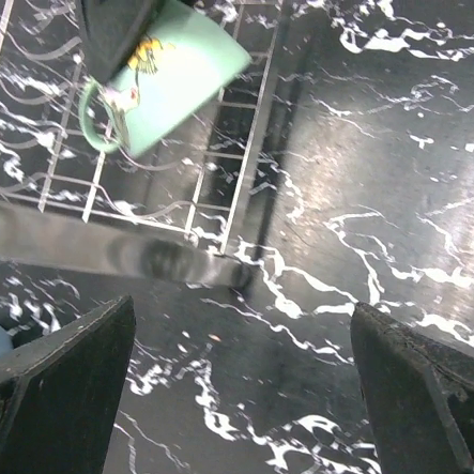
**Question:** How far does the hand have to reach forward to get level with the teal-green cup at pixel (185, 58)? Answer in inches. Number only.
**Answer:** 5.1

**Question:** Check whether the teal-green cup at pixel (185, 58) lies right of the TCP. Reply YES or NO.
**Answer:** NO.

